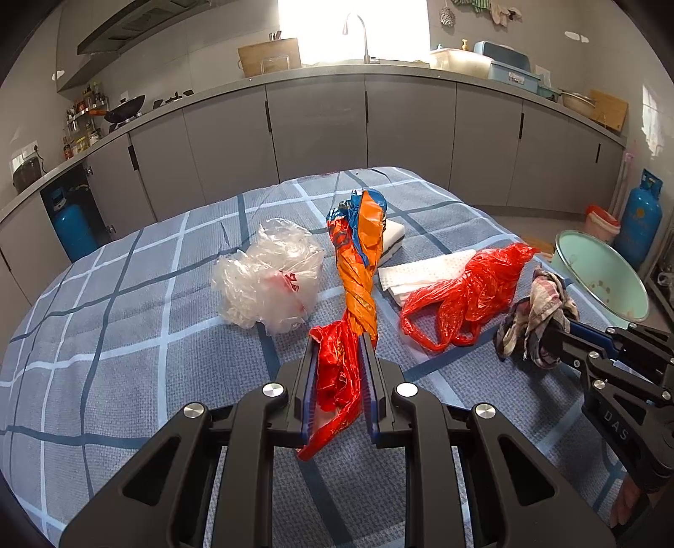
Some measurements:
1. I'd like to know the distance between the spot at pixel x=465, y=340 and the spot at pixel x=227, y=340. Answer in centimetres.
It's about 19.4 cm.
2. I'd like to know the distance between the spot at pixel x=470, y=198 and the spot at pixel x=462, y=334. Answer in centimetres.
It's about 130.2 cm.
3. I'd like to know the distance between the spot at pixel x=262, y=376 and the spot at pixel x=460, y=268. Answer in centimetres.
It's about 19.5 cm.
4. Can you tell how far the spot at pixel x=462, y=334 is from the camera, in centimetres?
Looks like 19.3 cm.
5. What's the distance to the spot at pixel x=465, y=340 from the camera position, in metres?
Close to 0.181 m.
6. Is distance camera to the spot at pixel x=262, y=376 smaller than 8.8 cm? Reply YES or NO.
NO
